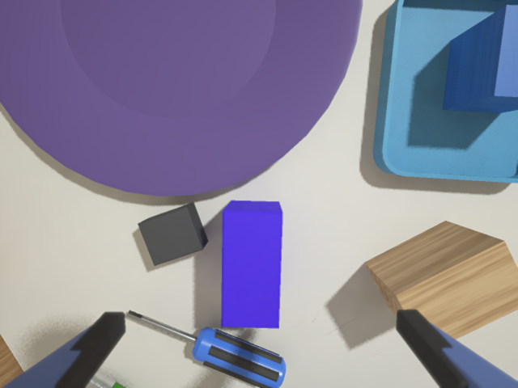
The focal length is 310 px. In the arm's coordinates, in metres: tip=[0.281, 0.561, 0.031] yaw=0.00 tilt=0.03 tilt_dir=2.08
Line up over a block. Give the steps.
Block: pixel (251, 264)
Going straight down, the gripper lands at: (262, 262)
Offset right in the image ≈ -0.006 m
Offset up in the image ≈ -0.001 m
Image right, in the arm's axes = (cos(yaw), sin(yaw)) = (cos(0.00), sin(0.00)) = (1.000, 0.000)
Image up, in the arm's axes = (-sin(yaw), cos(yaw)) = (0.000, 1.000)
Move = offset right × image right + offset up × image up = -0.006 × (1.000, 0.000) + (-0.001) × (0.000, 1.000) = (-0.006, -0.001) m
Goal = tip + move = (0.281, 0.561) + (-0.006, -0.001) = (0.275, 0.560) m
Distance to move = √((-0.006)² + (-0.001)²) = 0.006 m
Already lined up (within 0.02 m)? 0.006 < 0.02, so yes
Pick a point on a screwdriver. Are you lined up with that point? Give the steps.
Screwdriver: pixel (228, 354)
Going straight down, the gripper lands at: (262, 262)
Offset right in the image ≈ -0.022 m
Offset up in the image ≈ -0.071 m
Image right, in the arm's axes = (cos(yaw), sin(yaw)) = (cos(0.00), sin(0.00)) = (1.000, 0.000)
Image up, in the arm's axes = (-sin(yaw), cos(yaw)) = (0.000, 1.000)
Move = offset right × image right + offset up × image up = -0.022 × (1.000, 0.000) + (-0.071) × (0.000, 1.000) = (-0.022, -0.071) m
Goal = tip + move = (0.281, 0.561) + (-0.022, -0.071) = (0.259, 0.490) m
Distance to move = √((-0.022)² + (-0.071)²) = 0.074 m
Lined up (within 0.02 m)? 0.074 ≥ 0.02, so no
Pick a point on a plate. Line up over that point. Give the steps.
Plate: pixel (172, 84)
Going straight down, the gripper lands at: (262, 262)
Offset right in the image ≈ -0.058 m
Offset up in the image ≈ 0.105 m
Image right, in the arm's axes = (cos(yaw), sin(yaw)) = (cos(0.00), sin(0.00)) = (1.000, 0.000)
Image up, in the arm's axes = (-sin(yaw), cos(yaw)) = (0.000, 1.000)
Move = offset right × image right + offset up × image up = -0.058 × (1.000, 0.000) + 0.105 × (0.000, 1.000) = (-0.058, 0.105) m
Goal = tip + move = (0.281, 0.561) + (-0.058, 0.105) = (0.223, 0.666) m
Distance to move = √((-0.058)² + 0.105²) = 0.120 m
Already lined up (within 0.02 m)? 0.120 ≥ 0.02, so no
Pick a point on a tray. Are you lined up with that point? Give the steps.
Tray: pixel (422, 96)
Going straight down, the gripper lands at: (262, 262)
Offset right in the image ≈ 0.104 m
Offset up in the image ≈ 0.096 m
Image right, in the arm's axes = (cos(yaw), sin(yaw)) = (cos(0.00), sin(0.00)) = (1.000, 0.000)
Image up, in the arm's axes = (-sin(yaw), cos(yaw)) = (0.000, 1.000)
Move = offset right × image right + offset up × image up = 0.104 × (1.000, 0.000) + 0.096 × (0.000, 1.000) = (0.104, 0.096) m
Goal = tip + move = (0.281, 0.561) + (0.104, 0.096) = (0.385, 0.657) m
Distance to move = √(0.104² + 0.096²) = 0.142 m
Lined up (within 0.02 m)? 0.142 ≥ 0.02, so no
